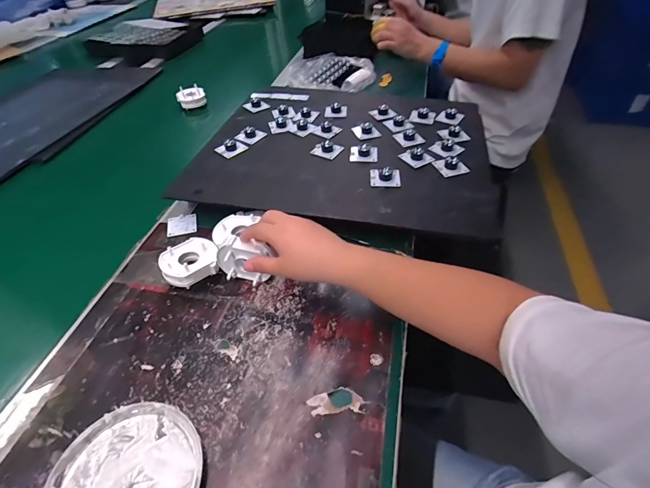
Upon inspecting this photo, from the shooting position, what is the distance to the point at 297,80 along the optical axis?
0.88 meters

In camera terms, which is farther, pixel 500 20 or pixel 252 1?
pixel 252 1

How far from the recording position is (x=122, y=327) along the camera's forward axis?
0.42 metres

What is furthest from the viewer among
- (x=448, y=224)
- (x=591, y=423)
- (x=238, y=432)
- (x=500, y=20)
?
(x=500, y=20)

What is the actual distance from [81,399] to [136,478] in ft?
0.36

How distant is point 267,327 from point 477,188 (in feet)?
1.19

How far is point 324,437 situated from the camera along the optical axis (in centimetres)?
33.2

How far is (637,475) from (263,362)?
304mm

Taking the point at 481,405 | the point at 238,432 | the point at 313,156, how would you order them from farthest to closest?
1. the point at 481,405
2. the point at 313,156
3. the point at 238,432

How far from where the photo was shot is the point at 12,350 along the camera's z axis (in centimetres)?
82.1

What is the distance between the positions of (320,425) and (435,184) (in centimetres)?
37.3

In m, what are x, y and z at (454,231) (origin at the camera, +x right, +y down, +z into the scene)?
(0.170, -0.016, 0.465)

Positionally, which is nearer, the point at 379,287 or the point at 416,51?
the point at 379,287

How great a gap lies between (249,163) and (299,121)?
152 mm

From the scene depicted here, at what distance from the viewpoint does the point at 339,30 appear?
107.6 centimetres

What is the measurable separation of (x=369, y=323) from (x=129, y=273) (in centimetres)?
32.9

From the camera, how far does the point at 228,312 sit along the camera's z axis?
0.43m

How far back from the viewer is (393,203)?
1.655ft

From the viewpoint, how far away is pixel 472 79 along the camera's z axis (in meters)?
1.06

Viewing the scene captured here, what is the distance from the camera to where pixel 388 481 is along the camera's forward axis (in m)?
0.31

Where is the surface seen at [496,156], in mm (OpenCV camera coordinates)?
(516, -263, 1069)

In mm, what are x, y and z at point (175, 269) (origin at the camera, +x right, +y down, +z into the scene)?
(-183, 31, 436)

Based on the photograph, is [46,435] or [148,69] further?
[148,69]
